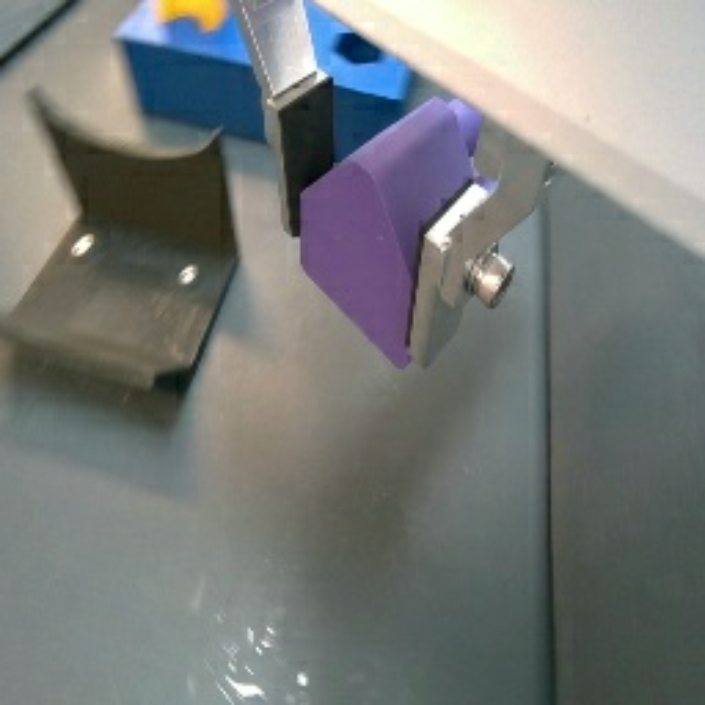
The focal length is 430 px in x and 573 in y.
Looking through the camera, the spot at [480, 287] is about 10.9 cm away.
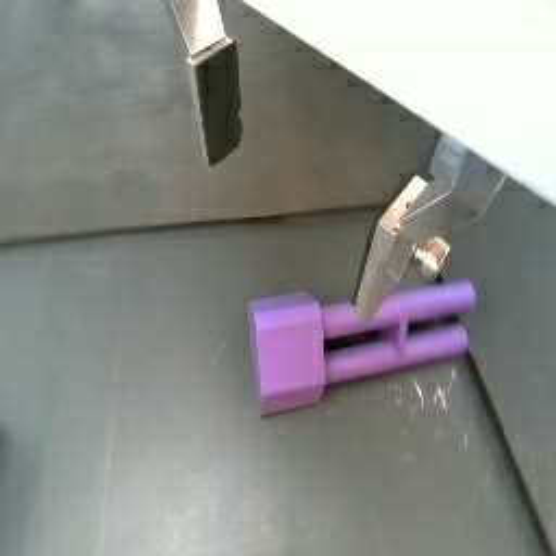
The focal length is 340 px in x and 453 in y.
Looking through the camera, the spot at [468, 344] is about 23.9 cm away.
